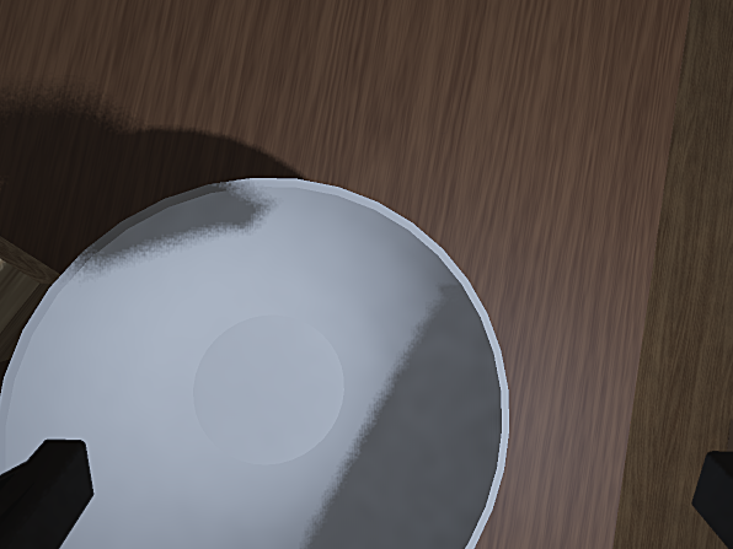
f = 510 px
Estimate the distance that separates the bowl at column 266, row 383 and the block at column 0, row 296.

Around 4.3 inches

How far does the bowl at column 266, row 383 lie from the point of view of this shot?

Around 9.2 inches

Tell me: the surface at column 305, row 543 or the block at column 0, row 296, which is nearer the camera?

The block at column 0, row 296

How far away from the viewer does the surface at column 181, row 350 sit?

Around 8.8 inches

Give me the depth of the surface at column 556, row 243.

Around 10.7 inches

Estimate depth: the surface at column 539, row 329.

Around 10.6 inches

